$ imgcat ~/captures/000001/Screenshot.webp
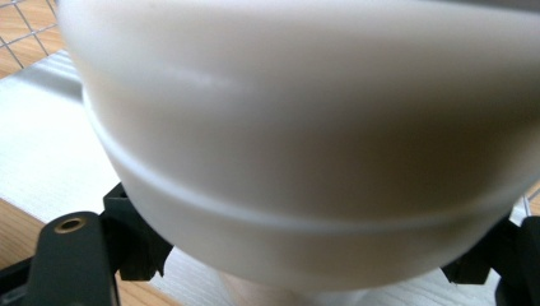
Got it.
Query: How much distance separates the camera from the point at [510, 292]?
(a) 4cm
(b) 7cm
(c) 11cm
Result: b
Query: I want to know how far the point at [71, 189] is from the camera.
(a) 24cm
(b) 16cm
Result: b
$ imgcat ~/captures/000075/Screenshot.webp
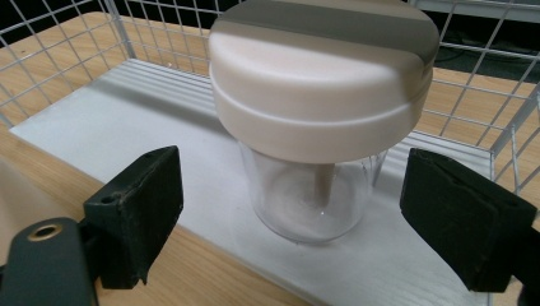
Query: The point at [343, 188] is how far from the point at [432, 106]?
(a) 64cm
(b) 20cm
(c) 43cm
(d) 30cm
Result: b
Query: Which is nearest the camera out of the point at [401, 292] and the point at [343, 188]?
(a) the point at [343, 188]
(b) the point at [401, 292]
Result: a
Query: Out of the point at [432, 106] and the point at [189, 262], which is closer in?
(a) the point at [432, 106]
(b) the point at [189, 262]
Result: b
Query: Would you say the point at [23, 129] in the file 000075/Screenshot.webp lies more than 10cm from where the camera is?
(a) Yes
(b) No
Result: a
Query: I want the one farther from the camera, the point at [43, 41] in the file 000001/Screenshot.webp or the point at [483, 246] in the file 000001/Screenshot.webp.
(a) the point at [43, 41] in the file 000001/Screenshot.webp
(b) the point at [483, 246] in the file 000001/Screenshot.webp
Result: a
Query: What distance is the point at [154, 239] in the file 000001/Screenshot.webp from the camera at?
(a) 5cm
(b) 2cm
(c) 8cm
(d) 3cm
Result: c
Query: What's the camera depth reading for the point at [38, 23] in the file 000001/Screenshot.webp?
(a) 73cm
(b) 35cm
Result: b
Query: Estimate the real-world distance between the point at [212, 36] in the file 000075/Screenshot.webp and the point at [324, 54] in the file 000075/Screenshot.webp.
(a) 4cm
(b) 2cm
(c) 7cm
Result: a
